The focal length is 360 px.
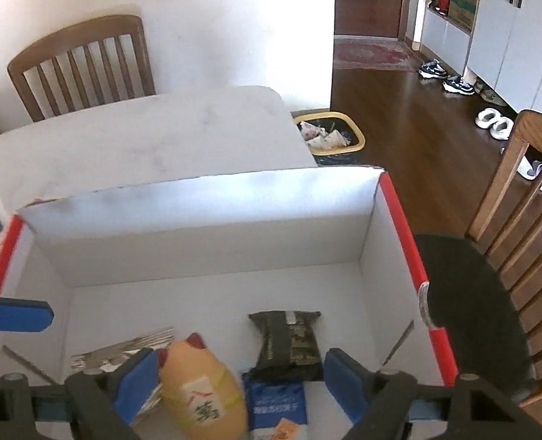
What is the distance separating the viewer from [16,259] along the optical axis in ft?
0.721

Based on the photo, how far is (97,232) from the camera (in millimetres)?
262

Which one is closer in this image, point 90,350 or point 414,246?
point 414,246

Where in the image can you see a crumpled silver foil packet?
[118,352]

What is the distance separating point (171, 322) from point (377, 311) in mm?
168

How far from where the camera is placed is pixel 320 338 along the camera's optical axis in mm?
277

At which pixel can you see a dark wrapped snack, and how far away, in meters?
(290,339), 0.242 meters

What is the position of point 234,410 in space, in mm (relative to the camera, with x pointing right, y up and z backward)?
(-21, -114, -197)

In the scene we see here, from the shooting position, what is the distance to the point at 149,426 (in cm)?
22.5

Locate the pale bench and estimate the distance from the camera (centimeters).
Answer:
(152, 131), 48.3 centimeters

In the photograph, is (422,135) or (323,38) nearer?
(323,38)

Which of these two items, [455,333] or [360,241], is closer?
[360,241]

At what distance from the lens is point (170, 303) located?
0.299 meters

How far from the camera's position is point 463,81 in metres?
2.103

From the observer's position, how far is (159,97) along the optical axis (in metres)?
0.546

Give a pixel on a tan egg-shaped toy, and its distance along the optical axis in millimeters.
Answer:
(201, 400), 186 millimeters

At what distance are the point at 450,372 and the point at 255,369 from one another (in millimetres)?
131

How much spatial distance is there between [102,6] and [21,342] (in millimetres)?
1111

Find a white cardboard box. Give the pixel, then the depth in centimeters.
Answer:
(201, 229), 27.5 centimeters

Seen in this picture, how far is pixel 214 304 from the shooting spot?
29.8cm

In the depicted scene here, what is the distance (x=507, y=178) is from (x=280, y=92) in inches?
34.41

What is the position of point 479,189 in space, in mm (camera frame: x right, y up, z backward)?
(984, 172, -1524)
